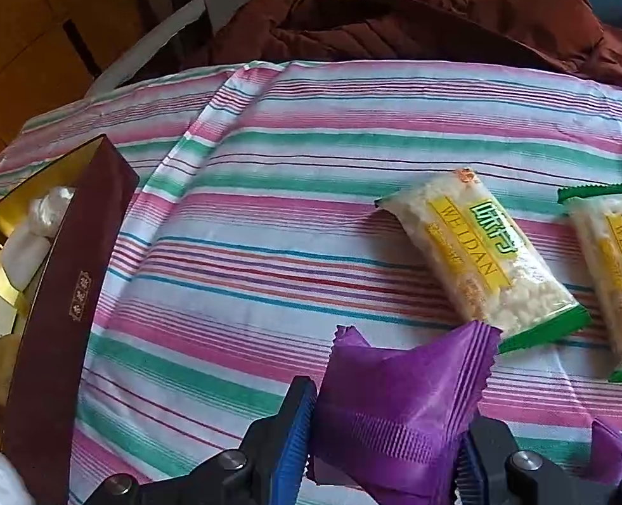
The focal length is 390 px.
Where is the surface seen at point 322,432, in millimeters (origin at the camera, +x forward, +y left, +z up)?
(94, -2, -47)

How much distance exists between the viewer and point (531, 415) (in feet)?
0.44

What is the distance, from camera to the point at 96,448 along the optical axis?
0.18 metres

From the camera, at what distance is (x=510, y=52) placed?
0.30 m

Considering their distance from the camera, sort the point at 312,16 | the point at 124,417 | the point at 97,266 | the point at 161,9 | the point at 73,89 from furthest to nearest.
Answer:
the point at 161,9 → the point at 73,89 → the point at 312,16 → the point at 97,266 → the point at 124,417

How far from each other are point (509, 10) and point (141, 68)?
77.0 centimetres

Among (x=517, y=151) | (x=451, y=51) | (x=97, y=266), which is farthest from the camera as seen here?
(x=451, y=51)

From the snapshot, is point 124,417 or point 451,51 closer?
point 124,417

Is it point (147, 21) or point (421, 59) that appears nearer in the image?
point (421, 59)

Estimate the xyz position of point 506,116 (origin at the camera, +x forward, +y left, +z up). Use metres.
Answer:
(0.239, -0.134, 0.099)

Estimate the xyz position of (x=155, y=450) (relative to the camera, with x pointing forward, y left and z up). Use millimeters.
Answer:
(173, 85, -99)

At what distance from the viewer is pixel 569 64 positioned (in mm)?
294

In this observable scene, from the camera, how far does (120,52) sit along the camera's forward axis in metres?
1.14

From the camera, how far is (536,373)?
14.4 centimetres

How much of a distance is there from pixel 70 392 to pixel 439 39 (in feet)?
1.46

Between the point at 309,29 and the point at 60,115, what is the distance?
503 millimetres

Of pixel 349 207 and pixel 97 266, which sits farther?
pixel 97 266

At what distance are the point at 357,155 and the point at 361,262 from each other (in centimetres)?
8.6

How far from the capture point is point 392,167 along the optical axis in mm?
238

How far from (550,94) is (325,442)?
292 mm

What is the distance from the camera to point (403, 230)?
207 millimetres

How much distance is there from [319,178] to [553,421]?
19.4 centimetres

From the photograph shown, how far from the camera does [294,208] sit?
0.24 m
